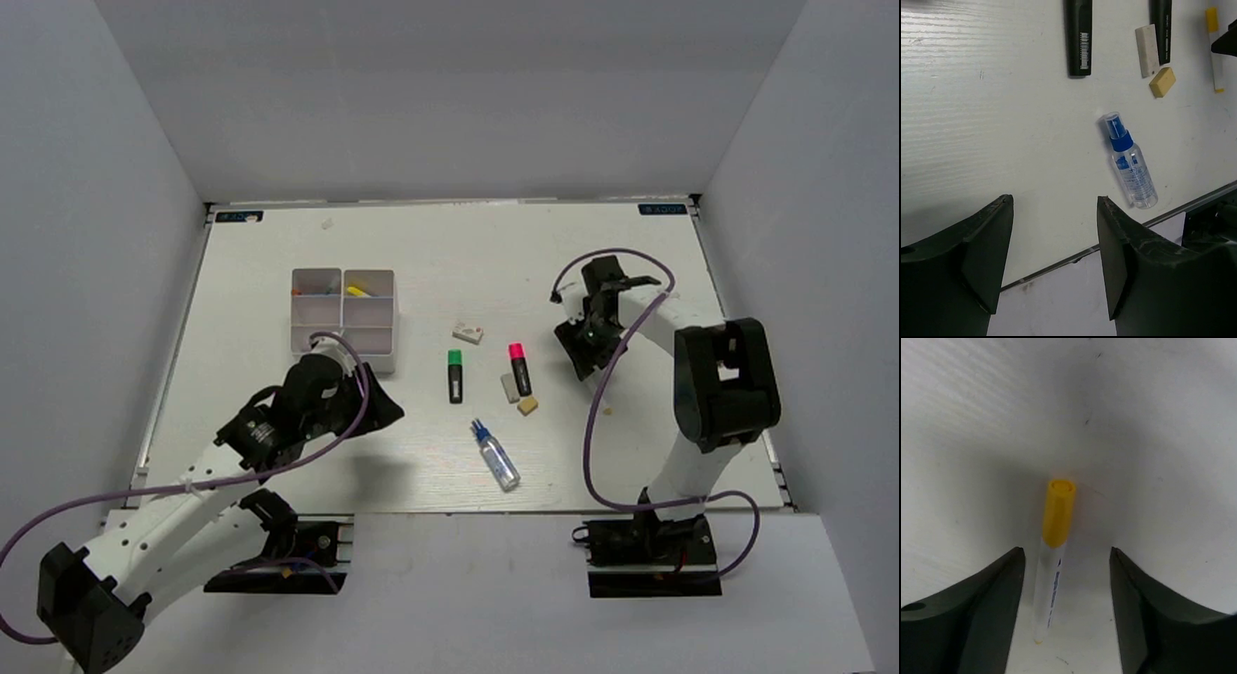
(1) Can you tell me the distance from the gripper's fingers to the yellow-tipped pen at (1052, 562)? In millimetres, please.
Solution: Approx. 11 millimeters.
